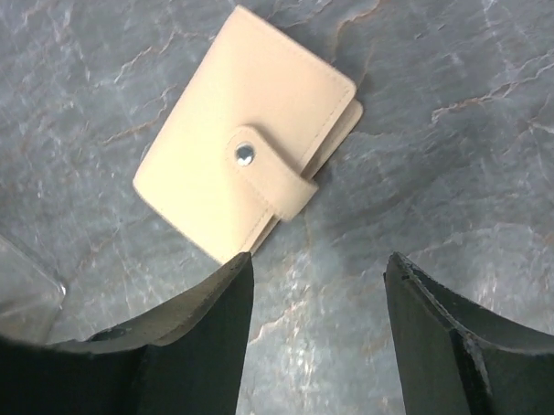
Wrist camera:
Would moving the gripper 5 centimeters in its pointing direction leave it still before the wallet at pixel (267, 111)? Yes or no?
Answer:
Yes.
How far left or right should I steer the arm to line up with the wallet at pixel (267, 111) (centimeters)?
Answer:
Just about 2.4 centimeters to the left.
